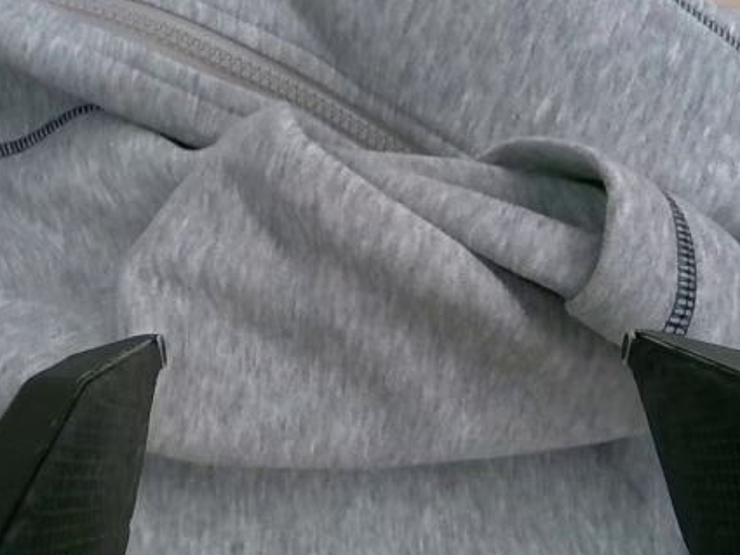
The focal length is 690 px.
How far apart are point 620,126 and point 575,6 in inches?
1.30

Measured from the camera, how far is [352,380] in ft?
0.508

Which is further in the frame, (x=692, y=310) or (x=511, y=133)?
(x=511, y=133)

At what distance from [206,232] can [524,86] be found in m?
0.091

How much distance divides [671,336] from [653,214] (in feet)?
0.110

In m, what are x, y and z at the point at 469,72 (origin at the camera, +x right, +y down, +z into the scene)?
(0.026, -0.054, 0.184)

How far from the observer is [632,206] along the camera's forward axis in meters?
0.125

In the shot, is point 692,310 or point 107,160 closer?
point 692,310

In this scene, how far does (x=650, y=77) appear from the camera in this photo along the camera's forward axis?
0.184 meters

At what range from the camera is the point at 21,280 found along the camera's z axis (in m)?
0.184

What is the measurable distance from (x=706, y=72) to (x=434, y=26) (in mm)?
72

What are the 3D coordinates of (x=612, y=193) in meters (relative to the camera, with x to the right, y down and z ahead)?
(0.043, -0.015, 0.127)

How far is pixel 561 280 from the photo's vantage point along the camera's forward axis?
139 mm

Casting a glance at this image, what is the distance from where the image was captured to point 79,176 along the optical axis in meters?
0.195

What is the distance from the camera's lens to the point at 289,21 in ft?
0.640

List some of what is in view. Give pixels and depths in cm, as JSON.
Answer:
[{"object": "zipper", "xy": [171, 33], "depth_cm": 19.3}]

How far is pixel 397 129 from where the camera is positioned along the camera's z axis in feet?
0.625

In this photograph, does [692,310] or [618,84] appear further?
[618,84]
